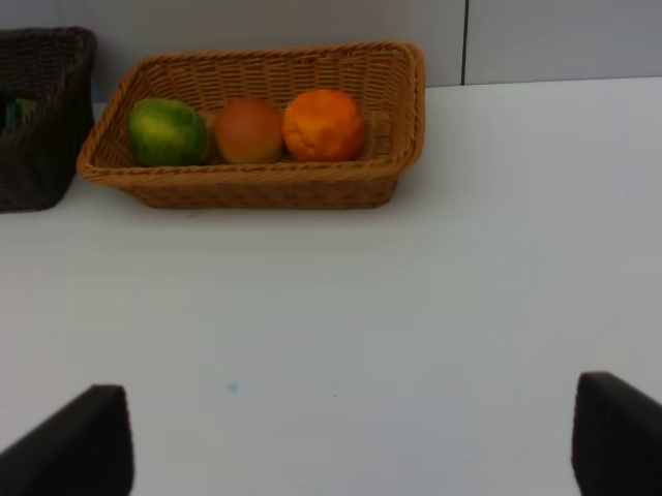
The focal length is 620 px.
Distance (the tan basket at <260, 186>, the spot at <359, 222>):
9.2 centimeters.
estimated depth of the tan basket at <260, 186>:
52.0 centimeters.
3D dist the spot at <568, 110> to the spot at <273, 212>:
31.2 centimeters.
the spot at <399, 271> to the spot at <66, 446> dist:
41.6 centimeters.
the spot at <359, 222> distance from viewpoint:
54.1 centimeters.
